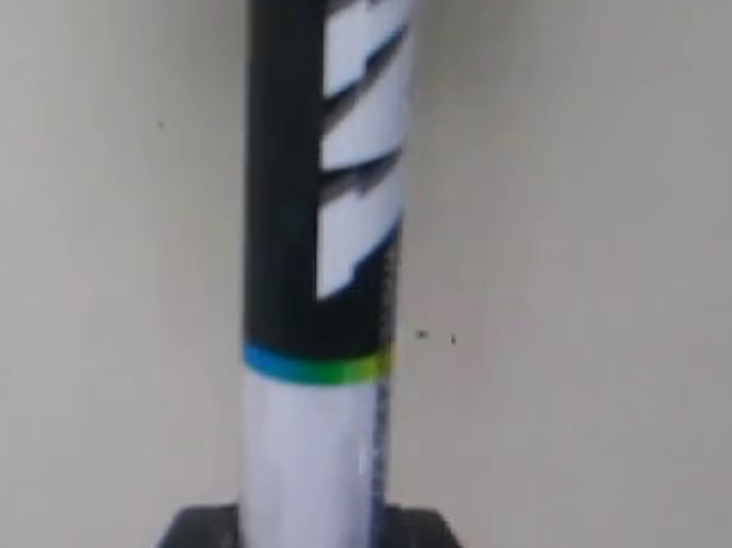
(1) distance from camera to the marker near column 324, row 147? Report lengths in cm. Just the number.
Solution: 8.9
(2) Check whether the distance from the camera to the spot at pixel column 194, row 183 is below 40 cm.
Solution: yes
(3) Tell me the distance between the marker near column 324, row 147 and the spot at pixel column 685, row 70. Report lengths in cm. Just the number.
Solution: 10.4
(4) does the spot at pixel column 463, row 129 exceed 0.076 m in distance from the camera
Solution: yes
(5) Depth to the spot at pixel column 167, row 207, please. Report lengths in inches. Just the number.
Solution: 7.8
